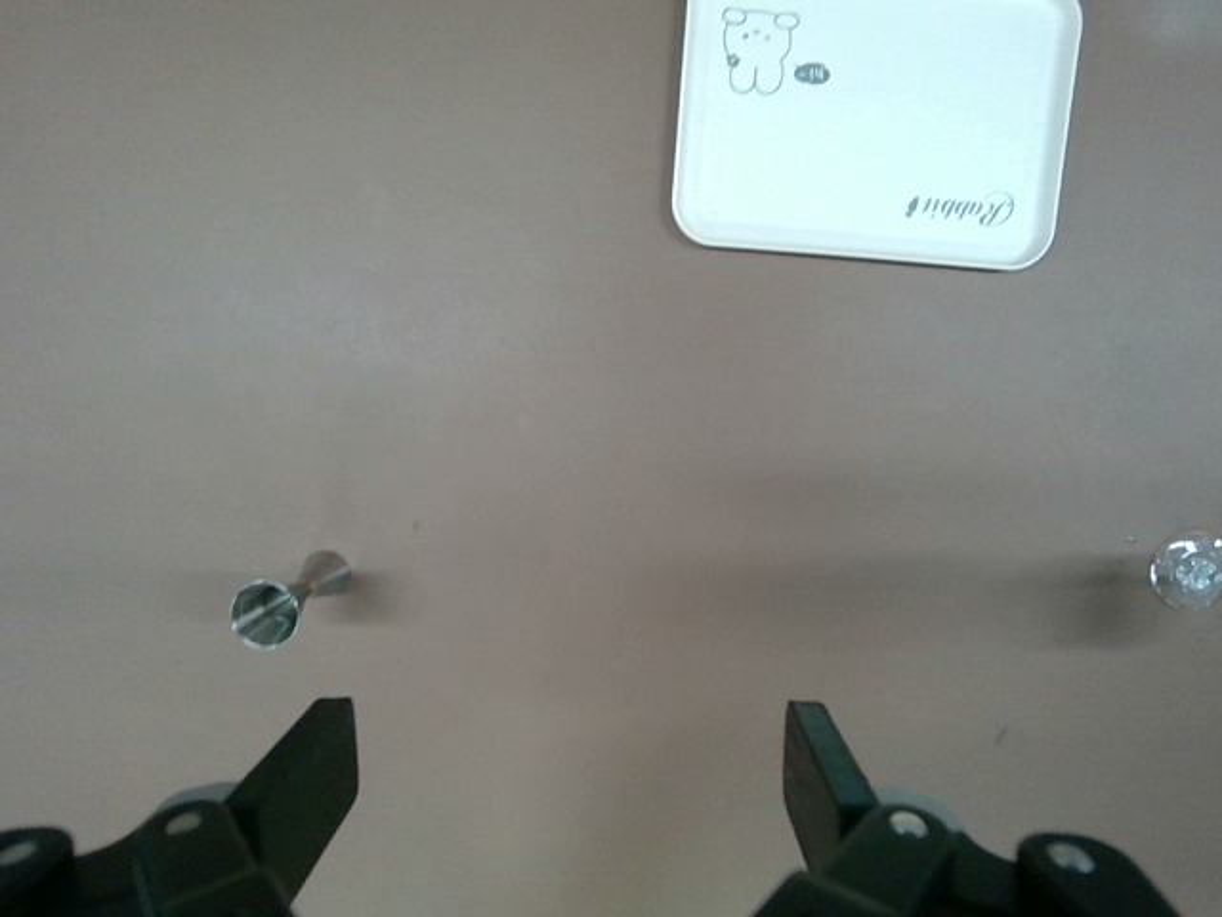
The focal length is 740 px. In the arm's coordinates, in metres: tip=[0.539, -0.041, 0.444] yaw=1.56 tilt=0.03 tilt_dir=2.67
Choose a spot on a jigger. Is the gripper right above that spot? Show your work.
Jigger: at (289, 595)
Where the gripper would land: (599, 507)
Offset right in the picture ~ -0.219 m
Offset up in the picture ~ -0.045 m
Picture right, in the arm's axes = (cos(yaw), sin(yaw)) = (cos(1.56), sin(1.56)) = (0.011, 1.000)
Picture up, in the arm's axes = (-sin(yaw), cos(yaw)) = (-1.000, 0.011)
Move = offset right * picture right + offset up * picture up = -0.219 * (0.011, 1.000) + (-0.045) * (-1.000, 0.011) = (0.043, -0.219) m
Goal = tip + move = (0.539, -0.041) + (0.043, -0.219) = (0.582, -0.260) m
Distance to move = sqrt(0.043**2 + (-0.219)**2) = 0.223 m
Lined up (within 0.02 m)? 0.223 >= 0.02, so no
